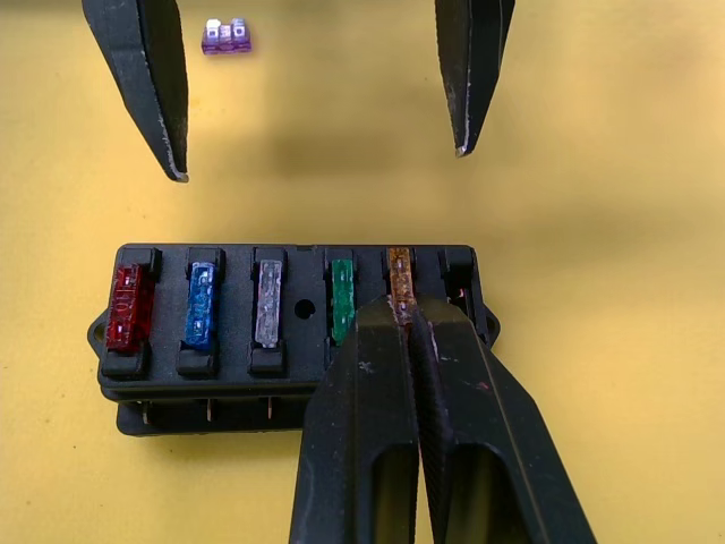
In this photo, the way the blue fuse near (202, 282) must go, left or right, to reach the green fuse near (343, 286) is right.
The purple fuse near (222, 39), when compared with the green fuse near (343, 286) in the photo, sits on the left.
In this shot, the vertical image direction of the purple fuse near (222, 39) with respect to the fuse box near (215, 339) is up.
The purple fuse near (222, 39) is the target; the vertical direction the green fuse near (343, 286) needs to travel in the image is up.
